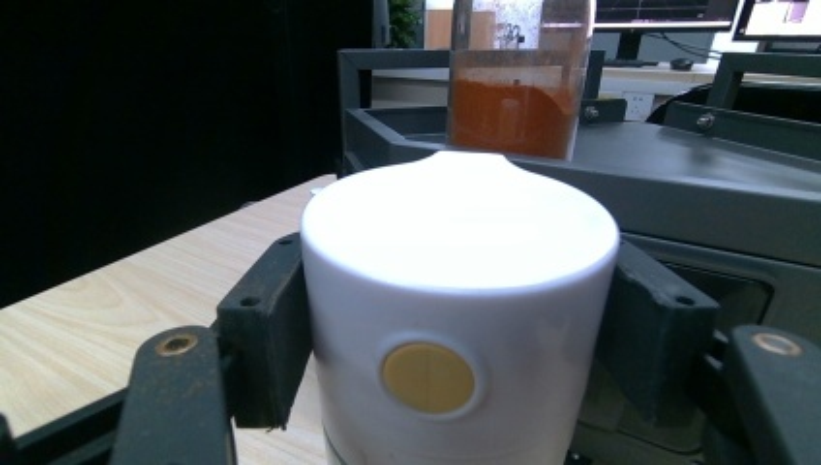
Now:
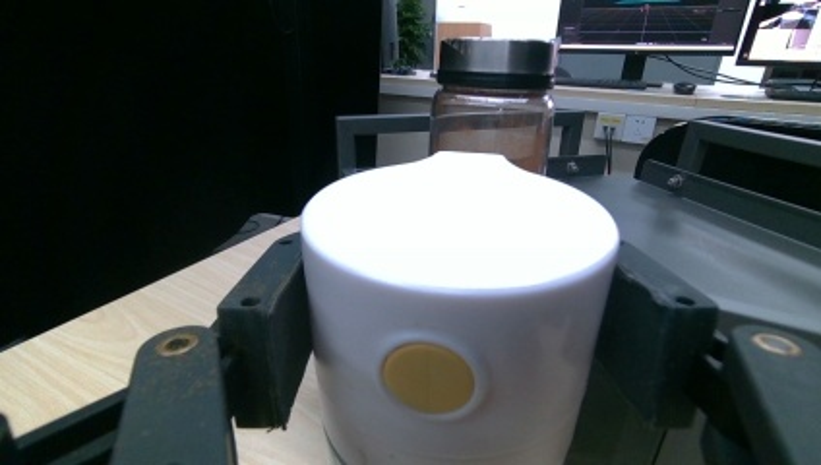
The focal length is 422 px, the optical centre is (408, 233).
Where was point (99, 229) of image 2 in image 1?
[84, 216]
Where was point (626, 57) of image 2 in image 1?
[621, 35]
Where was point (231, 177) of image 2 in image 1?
[220, 163]
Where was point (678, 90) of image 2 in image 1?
[676, 66]
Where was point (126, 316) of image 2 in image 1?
[111, 284]
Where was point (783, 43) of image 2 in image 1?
[780, 17]
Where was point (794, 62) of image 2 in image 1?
[790, 37]
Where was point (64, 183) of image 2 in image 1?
[45, 167]
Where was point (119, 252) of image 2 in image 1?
[105, 240]
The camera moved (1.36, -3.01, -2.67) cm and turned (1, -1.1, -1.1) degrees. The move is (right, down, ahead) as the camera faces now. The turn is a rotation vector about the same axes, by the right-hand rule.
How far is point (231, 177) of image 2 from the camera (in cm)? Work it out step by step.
In image 1: (220, 163)
Lens distortion: small
Without the rotation = (220, 163) rotated by (-1, 1.1, 1.1) degrees = (231, 168)
Shift in y = 168 - 177 = -9 px, too small to triangulate
Depth ≈ 147.9 cm
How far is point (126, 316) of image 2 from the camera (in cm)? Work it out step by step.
In image 1: (111, 284)
Lens distortion: small
Without the rotation = (111, 284) rotated by (-1, 1.1, 1.1) degrees = (121, 285)
Shift in y = 285 - 316 = -31 px
Pixels from centre = 285 - 233 = 52 px
Depth = (focal length · move down - pixels from centre · move ahead) / shift = (422 · (-3.01) - 52 · (-2.67)) / (-31) = (-1270.22 - (-138.84)) / (-31) = -1131.38 / (-31) = 36.5 cm
